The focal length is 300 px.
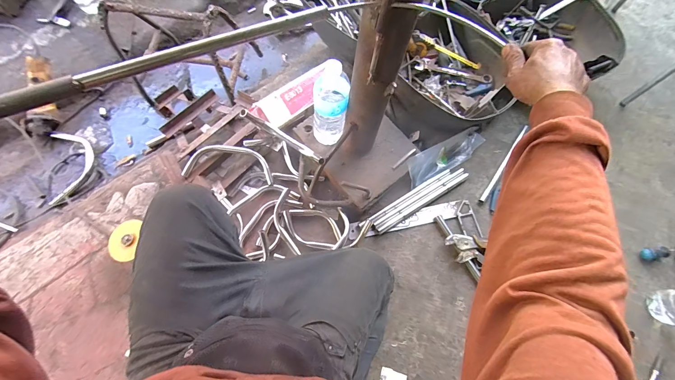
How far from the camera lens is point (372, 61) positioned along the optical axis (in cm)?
49.7

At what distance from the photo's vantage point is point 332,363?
1.647 ft

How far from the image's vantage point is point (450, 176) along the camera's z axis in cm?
84.0

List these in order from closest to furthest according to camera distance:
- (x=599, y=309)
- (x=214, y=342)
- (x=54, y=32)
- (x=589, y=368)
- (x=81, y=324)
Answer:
(x=589, y=368), (x=599, y=309), (x=214, y=342), (x=81, y=324), (x=54, y=32)

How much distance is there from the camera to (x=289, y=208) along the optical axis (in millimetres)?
811

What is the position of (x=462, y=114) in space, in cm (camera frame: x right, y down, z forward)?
(38.5, -23.2, 91.3)

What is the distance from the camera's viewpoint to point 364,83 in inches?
21.80

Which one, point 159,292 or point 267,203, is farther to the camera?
point 267,203

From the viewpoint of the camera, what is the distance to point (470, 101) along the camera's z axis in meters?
0.921

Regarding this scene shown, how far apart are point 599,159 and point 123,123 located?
1283 mm

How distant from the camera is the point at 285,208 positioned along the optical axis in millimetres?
805

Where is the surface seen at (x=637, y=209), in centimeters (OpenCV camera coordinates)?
(85.5, 5.6, 84.4)

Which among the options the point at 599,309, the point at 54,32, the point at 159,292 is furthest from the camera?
the point at 54,32

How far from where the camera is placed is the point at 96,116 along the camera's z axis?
104.1cm

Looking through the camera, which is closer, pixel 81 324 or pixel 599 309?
pixel 599 309

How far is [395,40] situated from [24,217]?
117.5cm

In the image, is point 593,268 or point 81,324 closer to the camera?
point 593,268

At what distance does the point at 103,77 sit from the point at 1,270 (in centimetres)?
76.5

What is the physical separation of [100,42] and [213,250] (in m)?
1.127

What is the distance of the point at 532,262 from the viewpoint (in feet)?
0.916

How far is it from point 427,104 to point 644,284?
732 millimetres

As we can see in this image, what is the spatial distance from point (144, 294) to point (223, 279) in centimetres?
11.5

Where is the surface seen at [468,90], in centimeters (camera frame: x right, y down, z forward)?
(41.7, -31.6, 94.4)
